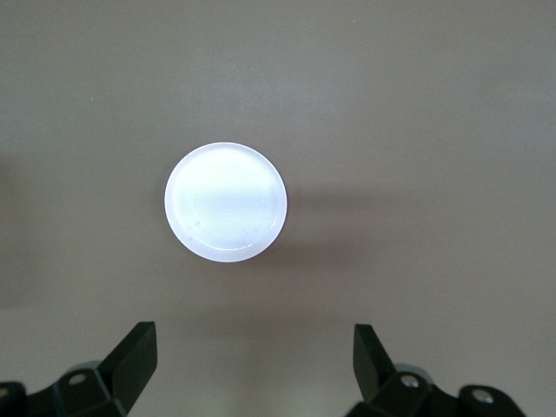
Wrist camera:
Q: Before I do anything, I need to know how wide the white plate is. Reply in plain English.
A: For the white plate, the width is 7.2 inches.
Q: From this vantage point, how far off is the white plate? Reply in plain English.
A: The camera depth at the white plate is 20.5 inches.
